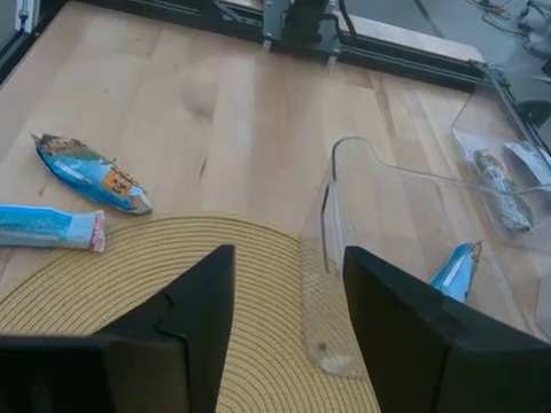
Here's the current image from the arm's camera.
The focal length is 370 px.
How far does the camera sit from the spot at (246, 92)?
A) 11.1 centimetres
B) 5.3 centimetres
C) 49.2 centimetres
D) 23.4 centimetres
C) 49.2 centimetres
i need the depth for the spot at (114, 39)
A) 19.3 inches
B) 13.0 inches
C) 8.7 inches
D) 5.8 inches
A) 19.3 inches
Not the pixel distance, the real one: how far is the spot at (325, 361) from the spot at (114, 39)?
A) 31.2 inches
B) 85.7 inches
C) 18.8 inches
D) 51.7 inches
C) 18.8 inches
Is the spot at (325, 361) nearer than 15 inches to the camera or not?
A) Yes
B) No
A) Yes
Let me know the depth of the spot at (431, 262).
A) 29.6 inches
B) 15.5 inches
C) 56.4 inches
B) 15.5 inches
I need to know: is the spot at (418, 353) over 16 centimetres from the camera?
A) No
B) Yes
A) No
